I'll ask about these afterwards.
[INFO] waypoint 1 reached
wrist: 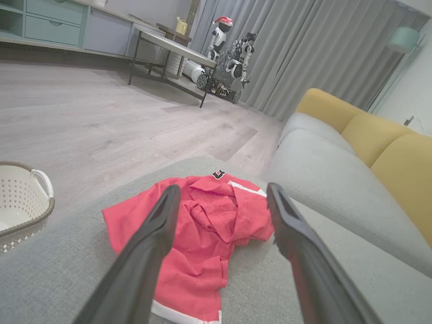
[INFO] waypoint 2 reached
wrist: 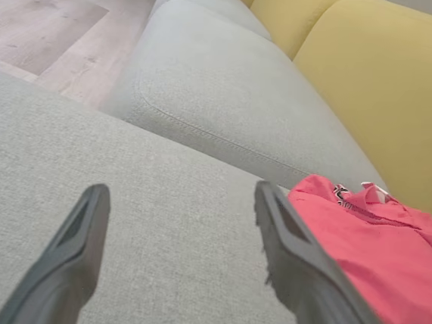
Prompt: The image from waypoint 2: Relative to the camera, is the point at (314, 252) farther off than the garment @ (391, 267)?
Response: no

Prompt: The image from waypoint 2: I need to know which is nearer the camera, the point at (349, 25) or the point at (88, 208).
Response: point at (88, 208)

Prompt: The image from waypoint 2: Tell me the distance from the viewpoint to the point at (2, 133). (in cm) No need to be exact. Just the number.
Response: 29

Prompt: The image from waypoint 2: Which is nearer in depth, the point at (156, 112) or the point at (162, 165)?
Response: point at (162, 165)

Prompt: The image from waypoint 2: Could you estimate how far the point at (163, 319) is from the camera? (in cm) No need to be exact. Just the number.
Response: 21

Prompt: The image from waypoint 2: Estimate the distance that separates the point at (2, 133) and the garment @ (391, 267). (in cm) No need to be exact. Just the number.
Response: 33

